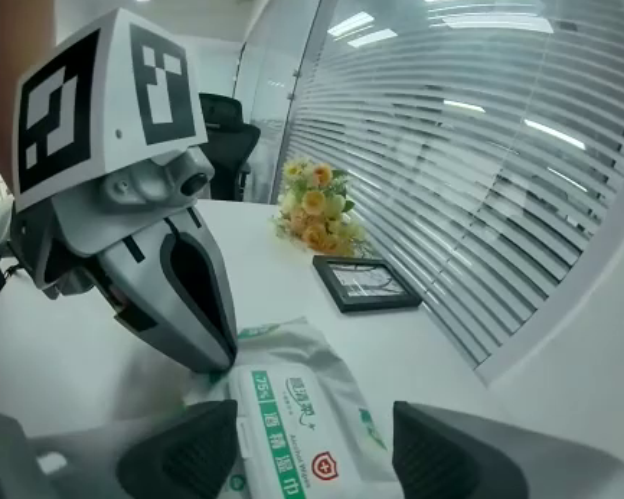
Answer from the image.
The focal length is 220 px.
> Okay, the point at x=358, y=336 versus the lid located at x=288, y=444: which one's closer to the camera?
The lid located at x=288, y=444.
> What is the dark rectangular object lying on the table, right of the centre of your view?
A picture frame.
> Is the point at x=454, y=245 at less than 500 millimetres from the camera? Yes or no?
Yes.
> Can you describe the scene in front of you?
A pack of alcohol wipes lies on a white table, with a gripper carrying black-and-white markers reaching down to it from the left. Farther back are a bunch of yellow and orange flowers and a dark picture frame, next to a glass partition with blinds. A black office chair stands in the background.
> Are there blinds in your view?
Yes, there are blinds along the right side.
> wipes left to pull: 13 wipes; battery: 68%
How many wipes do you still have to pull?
You have 13 wipes left to pull.
